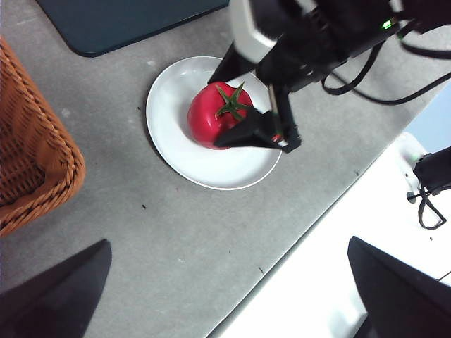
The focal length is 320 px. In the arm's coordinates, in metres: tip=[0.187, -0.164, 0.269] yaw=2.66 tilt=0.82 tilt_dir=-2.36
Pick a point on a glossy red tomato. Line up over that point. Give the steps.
Glossy red tomato: pixel (212, 116)
Where the gripper would land: (158, 287)
Offset right in the picture ≈ 0.034 m
Offset up in the picture ≈ 0.174 m
Picture right, in the arm's axes = (cos(yaw), sin(yaw)) = (cos(2.66), sin(2.66)) = (-0.886, 0.463)
Picture up, in the arm's axes = (-sin(yaw), cos(yaw)) = (-0.463, -0.886)
Move = offset right × picture right + offset up × picture up = 0.034 × (-0.886, 0.463) + 0.174 × (-0.463, -0.886) = (-0.111, -0.138) m
Target = tip + move = (0.187, -0.164) + (-0.111, -0.138) = (0.076, -0.302) m
Length of the move = √((-0.111)² + (-0.138)²) = 0.177 m
Lined up already (within 0.02 m)? 0.177 ≥ 0.02, so no
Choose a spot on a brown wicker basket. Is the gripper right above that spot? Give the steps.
Brown wicker basket: pixel (28, 141)
Where the gripper would land: (158, 287)
Offset right in the picture ≈ -0.142 m
Offset up in the picture ≈ 0.131 m
Picture right, in the arm's axes = (cos(yaw), sin(yaw)) = (cos(2.66), sin(2.66)) = (-0.886, 0.463)
Picture up, in the arm's axes = (-sin(yaw), cos(yaw)) = (-0.463, -0.886)
Move = offset right × picture right + offset up × picture up = -0.142 × (-0.886, 0.463) + 0.131 × (-0.463, -0.886) = (0.065, -0.182) m
Target = tip + move = (0.187, -0.164) + (0.065, -0.182) = (0.252, -0.346) m
Length of the move = √(0.065² + (-0.182)²) = 0.193 m
Lined up (within 0.02 m)? 0.193 ≥ 0.02, so no
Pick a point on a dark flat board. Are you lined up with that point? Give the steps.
Dark flat board: pixel (127, 21)
Where the gripper would land: (158, 287)
Offset right in the picture ≈ -0.072 m
Offset up in the picture ≈ 0.327 m
Picture right, in the arm's axes = (cos(yaw), sin(yaw)) = (cos(2.66), sin(2.66)) = (-0.886, 0.463)
Picture up, in the arm's axes = (-sin(yaw), cos(yaw)) = (-0.463, -0.886)
Move = offset right × picture right + offset up × picture up = -0.072 × (-0.886, 0.463) + 0.327 × (-0.463, -0.886) = (-0.088, -0.323) m
Target = tip + move = (0.187, -0.164) + (-0.088, -0.323) = (0.099, -0.487) m
Length of the move = √((-0.088)² + (-0.323)²) = 0.335 m
Lined up (within 0.02 m)? 0.335 ≥ 0.02, so no
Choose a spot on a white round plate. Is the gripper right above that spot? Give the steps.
White round plate: pixel (177, 141)
Where the gripper would land: (158, 287)
Offset right in the picture ≈ 0.006 m
Offset up in the picture ≈ 0.170 m
Picture right, in the arm's axes = (cos(yaw), sin(yaw)) = (cos(2.66), sin(2.66)) = (-0.886, 0.463)
Picture up, in the arm's axes = (-sin(yaw), cos(yaw)) = (-0.463, -0.886)
Move = offset right × picture right + offset up × picture up = 0.006 × (-0.886, 0.463) + 0.170 × (-0.463, -0.886) = (-0.084, -0.148) m
Target = tip + move = (0.187, -0.164) + (-0.084, -0.148) = (0.103, -0.312) m
Length of the move = √((-0.084)² + (-0.148)²) = 0.170 m
Lined up (within 0.02 m)? 0.170 ≥ 0.02, so no
